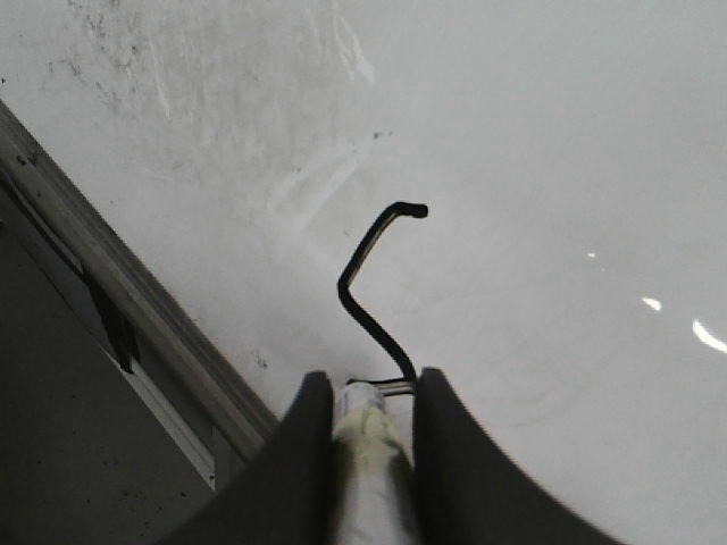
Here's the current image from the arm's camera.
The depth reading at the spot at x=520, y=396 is 16.5 cm.
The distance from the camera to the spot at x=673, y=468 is 14.9 cm.
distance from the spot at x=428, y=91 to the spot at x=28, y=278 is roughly 119.8 cm
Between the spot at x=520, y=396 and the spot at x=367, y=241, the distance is 6.8 cm.
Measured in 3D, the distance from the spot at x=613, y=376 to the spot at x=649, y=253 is 3.5 cm.
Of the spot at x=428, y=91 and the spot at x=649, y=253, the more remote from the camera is the spot at x=428, y=91.
